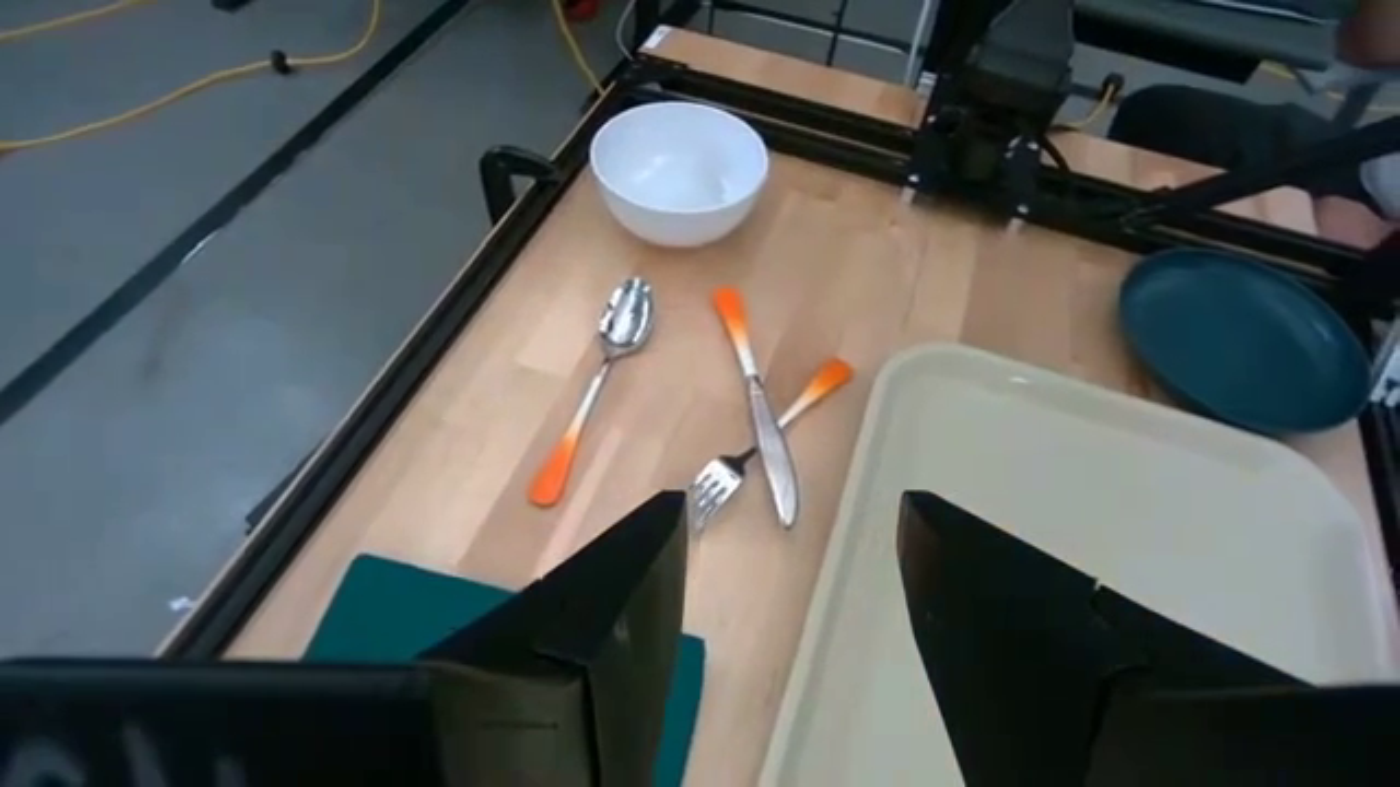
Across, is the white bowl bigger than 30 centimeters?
no
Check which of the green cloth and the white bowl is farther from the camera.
It's the white bowl.
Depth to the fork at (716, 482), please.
It's 48.8 centimeters away.
